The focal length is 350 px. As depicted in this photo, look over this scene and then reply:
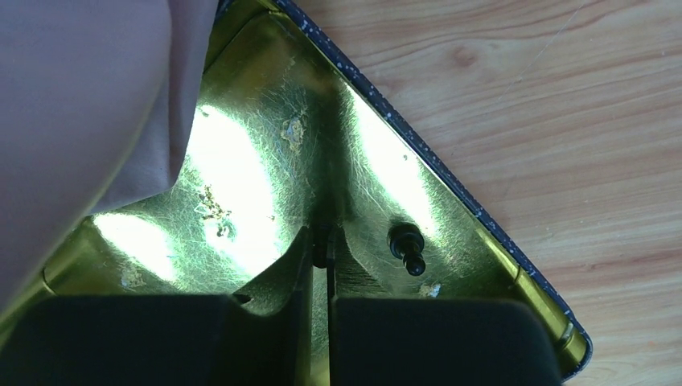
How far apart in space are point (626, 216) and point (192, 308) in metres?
0.20

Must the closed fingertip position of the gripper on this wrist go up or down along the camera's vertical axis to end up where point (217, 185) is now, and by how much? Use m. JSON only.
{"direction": "up", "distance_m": 0.022}

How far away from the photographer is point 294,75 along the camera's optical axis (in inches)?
5.22

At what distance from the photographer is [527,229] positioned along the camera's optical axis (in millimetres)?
165

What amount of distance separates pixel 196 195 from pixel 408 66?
10.4 centimetres

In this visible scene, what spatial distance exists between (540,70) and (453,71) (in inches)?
1.40

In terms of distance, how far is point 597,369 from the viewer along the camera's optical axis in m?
0.20

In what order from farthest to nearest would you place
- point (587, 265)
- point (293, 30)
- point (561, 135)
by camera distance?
point (587, 265) → point (561, 135) → point (293, 30)

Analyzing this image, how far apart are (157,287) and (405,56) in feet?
0.51

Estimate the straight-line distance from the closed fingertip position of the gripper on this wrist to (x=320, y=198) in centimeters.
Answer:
1.7

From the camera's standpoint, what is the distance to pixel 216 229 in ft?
0.51

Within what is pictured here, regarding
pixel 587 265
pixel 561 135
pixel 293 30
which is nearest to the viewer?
pixel 293 30

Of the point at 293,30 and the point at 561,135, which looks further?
the point at 561,135

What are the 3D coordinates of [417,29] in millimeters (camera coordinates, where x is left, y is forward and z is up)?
(-30, 132, 62)

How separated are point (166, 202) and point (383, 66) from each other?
10.8cm

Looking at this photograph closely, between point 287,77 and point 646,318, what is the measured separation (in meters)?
0.23

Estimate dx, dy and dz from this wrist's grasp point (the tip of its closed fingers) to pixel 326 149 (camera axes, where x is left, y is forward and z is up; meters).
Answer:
(-0.001, -0.005, 0.037)

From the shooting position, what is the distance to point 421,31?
0.433ft

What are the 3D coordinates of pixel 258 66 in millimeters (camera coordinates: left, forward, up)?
(30, 131, 47)

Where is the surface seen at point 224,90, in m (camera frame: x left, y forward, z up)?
(0.044, 0.134, 0.039)

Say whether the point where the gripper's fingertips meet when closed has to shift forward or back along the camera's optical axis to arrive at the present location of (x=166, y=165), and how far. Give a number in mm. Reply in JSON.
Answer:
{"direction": "back", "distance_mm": 71}

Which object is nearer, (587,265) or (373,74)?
(373,74)

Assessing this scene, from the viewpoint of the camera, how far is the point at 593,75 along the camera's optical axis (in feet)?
0.46

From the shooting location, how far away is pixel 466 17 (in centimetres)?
13.0

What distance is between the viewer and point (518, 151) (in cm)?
15.1

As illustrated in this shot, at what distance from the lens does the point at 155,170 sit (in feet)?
0.25

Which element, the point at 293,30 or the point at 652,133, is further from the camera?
the point at 652,133
